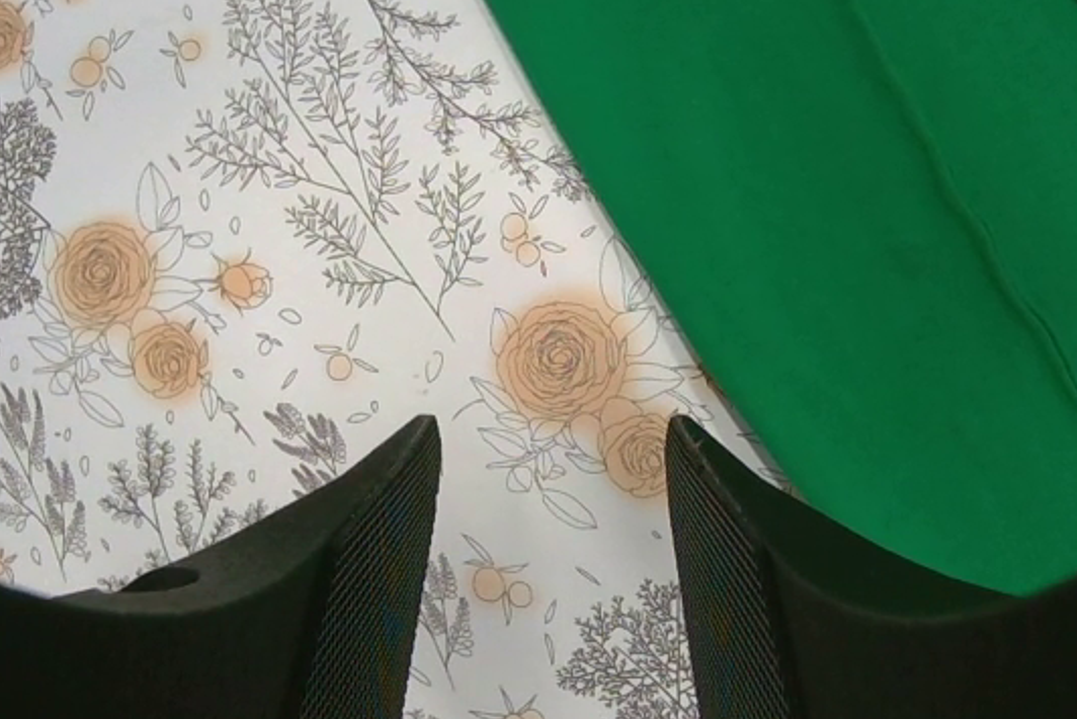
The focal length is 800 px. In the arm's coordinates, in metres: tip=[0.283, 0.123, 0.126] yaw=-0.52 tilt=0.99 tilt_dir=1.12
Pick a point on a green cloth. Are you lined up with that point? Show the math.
Green cloth: at (901, 183)
Spot straight below the gripper: (592, 430)
Error right in the picture ≈ 0.098 m
Error up in the picture ≈ 0.078 m
Picture right, in the arm's axes = (cos(yaw), sin(yaw)) = (cos(-0.52), sin(-0.52)) = (0.868, -0.497)
Picture up, in the arm's axes = (-sin(yaw), cos(yaw)) = (0.497, 0.868)
Move = error right × picture right + error up × picture up = 0.098 × (0.868, -0.497) + 0.078 × (0.497, 0.868) = (0.124, 0.019) m
Target = tip + move = (0.283, 0.123) + (0.124, 0.019) = (0.407, 0.142) m
Distance to move = √(0.124² + 0.019²) = 0.125 m
Lined up (within 0.02 m)? 0.125 ≥ 0.02, so no
